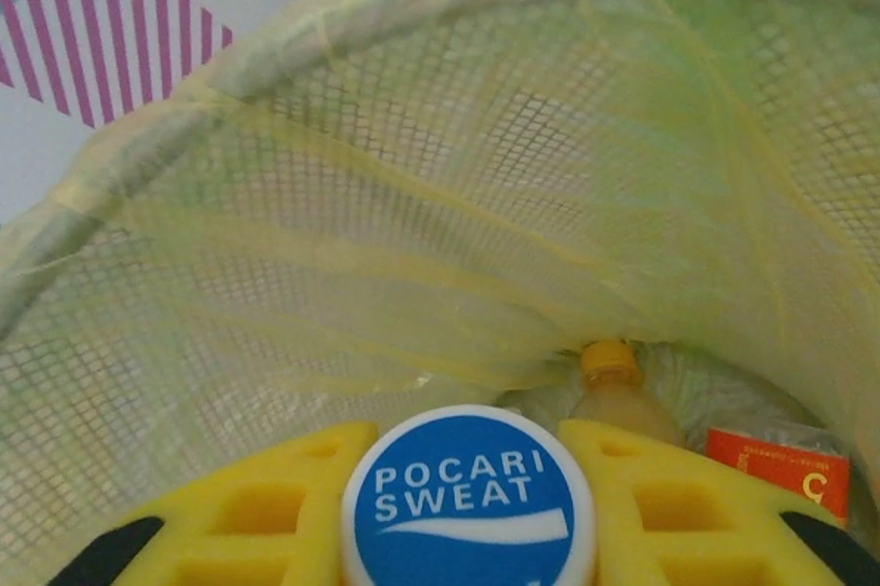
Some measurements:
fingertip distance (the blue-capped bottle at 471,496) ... 2.8 cm
